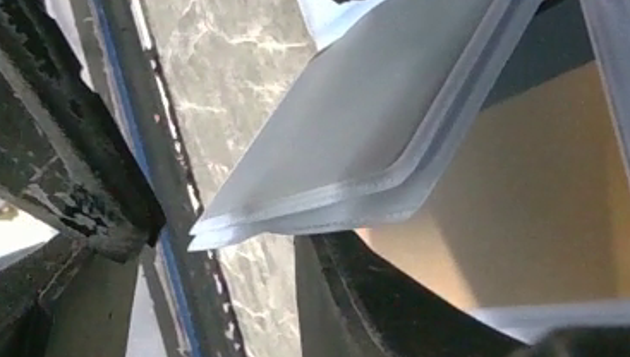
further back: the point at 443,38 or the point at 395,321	the point at 443,38
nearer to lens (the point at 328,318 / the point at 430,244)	the point at 328,318
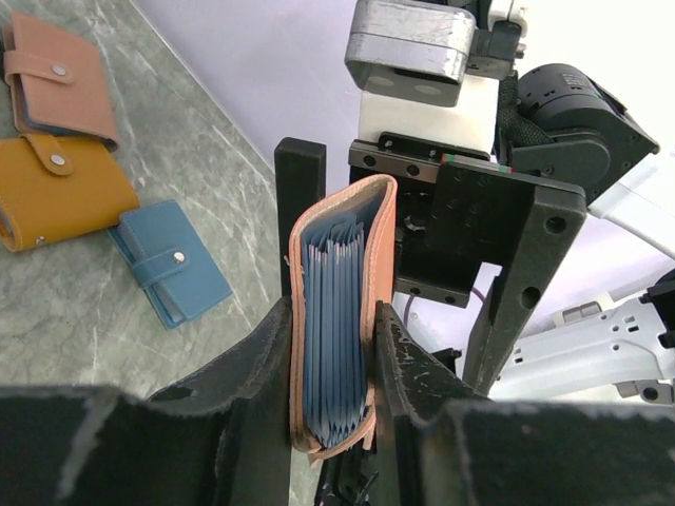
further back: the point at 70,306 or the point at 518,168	the point at 70,306
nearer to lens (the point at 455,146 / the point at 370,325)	the point at 370,325
